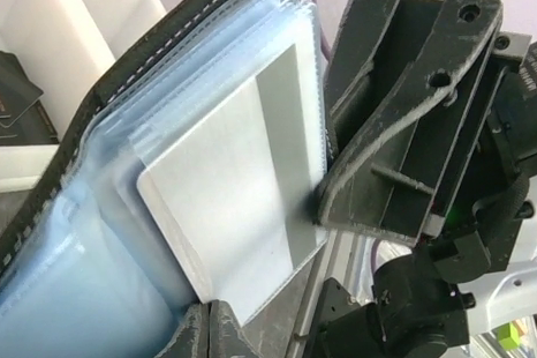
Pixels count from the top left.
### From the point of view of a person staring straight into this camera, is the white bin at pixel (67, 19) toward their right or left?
right

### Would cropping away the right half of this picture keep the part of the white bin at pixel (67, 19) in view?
yes

